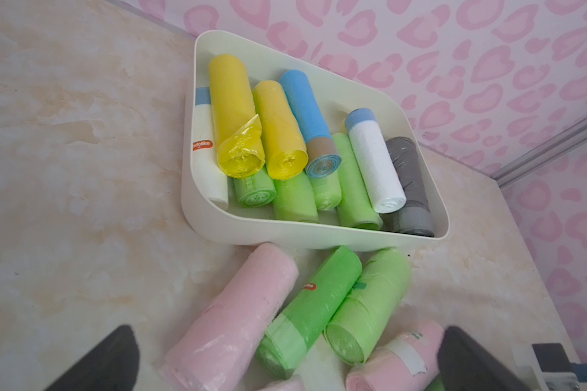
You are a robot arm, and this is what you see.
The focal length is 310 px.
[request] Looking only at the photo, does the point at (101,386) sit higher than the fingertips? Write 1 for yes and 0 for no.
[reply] 0.
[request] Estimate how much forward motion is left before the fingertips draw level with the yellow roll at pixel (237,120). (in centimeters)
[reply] 25.0 cm.
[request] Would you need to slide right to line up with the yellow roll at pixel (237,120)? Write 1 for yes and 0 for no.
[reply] 0
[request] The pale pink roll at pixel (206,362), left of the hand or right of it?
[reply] Left.
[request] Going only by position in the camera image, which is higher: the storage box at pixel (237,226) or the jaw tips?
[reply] The storage box at pixel (237,226).
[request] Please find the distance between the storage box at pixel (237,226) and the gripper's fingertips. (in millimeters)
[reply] 196 mm.
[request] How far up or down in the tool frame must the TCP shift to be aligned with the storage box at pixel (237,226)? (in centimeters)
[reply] Down 8.7 cm.
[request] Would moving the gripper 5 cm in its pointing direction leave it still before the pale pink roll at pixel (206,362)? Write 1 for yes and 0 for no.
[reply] 1
